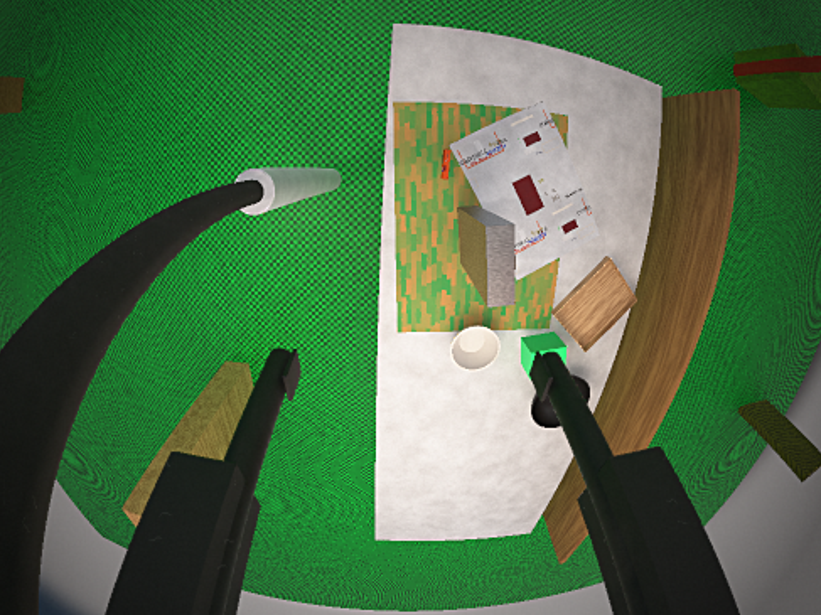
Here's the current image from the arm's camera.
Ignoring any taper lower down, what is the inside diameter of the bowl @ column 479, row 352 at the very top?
0.096 meters
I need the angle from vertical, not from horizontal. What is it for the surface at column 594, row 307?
90 deg
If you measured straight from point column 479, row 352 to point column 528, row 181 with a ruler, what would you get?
0.369 meters
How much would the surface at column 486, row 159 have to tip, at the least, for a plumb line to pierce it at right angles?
0 deg
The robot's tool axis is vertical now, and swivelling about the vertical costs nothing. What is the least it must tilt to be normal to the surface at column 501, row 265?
0 deg
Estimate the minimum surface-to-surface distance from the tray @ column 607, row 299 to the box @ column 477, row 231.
0.201 meters
